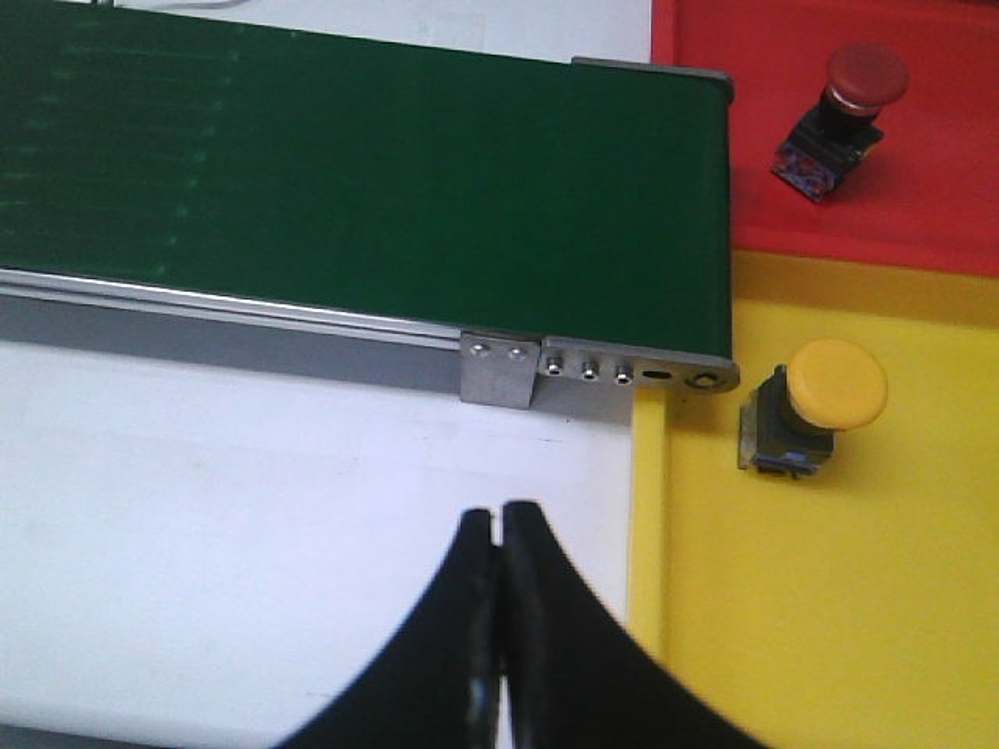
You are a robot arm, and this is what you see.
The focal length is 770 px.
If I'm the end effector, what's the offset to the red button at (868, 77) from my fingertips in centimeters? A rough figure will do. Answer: Right: 17 centimeters / up: 7 centimeters / forward: 29 centimeters
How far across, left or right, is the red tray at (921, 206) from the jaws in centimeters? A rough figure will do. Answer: Right: 23 centimeters
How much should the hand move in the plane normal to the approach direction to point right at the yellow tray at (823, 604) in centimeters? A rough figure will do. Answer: Right: 14 centimeters / down: 15 centimeters
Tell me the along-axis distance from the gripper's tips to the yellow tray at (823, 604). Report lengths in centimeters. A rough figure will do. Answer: 18 centimeters
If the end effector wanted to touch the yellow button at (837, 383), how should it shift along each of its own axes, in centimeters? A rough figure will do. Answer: Right: 13 centimeters / down: 4 centimeters / forward: 18 centimeters
